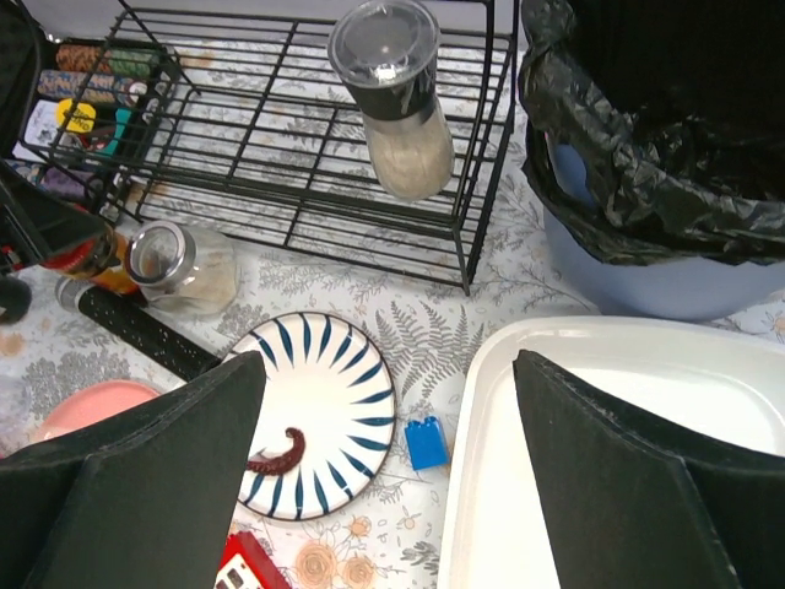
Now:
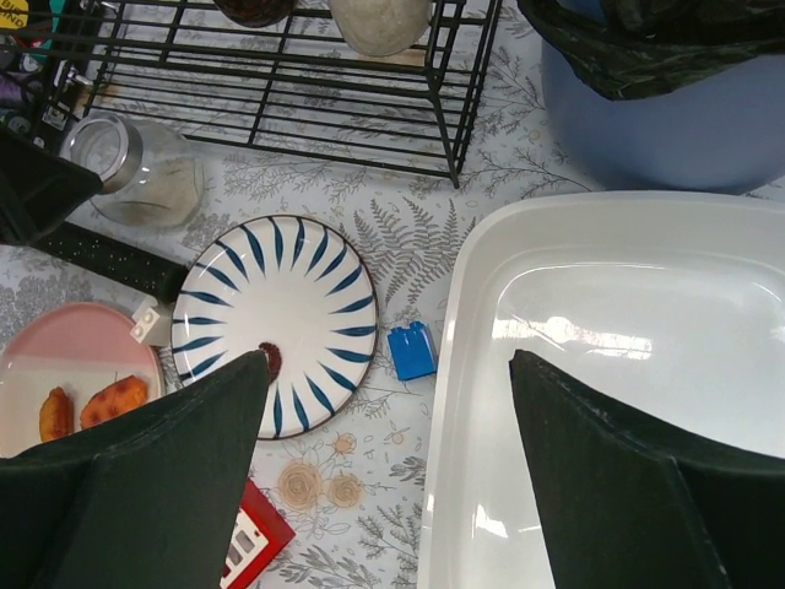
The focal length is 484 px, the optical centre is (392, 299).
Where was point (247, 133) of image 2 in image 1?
[282, 235]
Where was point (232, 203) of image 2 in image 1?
[265, 296]
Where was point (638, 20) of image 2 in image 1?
[619, 223]
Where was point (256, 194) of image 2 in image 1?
[288, 290]
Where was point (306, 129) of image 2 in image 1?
[334, 235]
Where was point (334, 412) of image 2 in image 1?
[352, 497]
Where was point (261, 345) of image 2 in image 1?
[288, 430]
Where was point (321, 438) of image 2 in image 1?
[339, 520]
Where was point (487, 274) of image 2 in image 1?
[494, 377]
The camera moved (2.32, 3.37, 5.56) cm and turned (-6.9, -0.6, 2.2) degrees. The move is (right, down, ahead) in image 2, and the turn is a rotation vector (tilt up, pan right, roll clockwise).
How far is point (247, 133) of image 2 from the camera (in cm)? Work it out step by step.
Same point in image 1: (282, 235)
Lens distortion: small
Corrected for the turn = (282, 235) rotated by (6.9, 0.6, -2.2) degrees = (281, 179)
Parallax in y = 179 - 133 = 46 px
Pixels from centre = 179 - 299 = -120 px
Depth = (focal length * move down - pixels from centre * move ahead) / parallax = (484 * 3.37 - (-120) * 5.56) / 46 = (1631.08 - (-667.2)) / 46 = 2298.28 / 46 = 50.0 cm
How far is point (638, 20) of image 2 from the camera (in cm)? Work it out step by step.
Same point in image 1: (619, 223)
Lens distortion: small
Corrected for the turn = (619, 223) rotated by (6.9, 0.6, -2.2) degrees = (627, 152)
Parallax in y = 152 - 20 = 132 px
Pixels from centre = 152 - 299 = -147 px
Depth = (focal length * move down - pixels from centre * move ahead) / parallax = (484 * 3.37 - (-147) * 5.56) / 132 = (1631.08 - (-817.32)) / 132 = 2448.4 / 132 = 18.5 cm
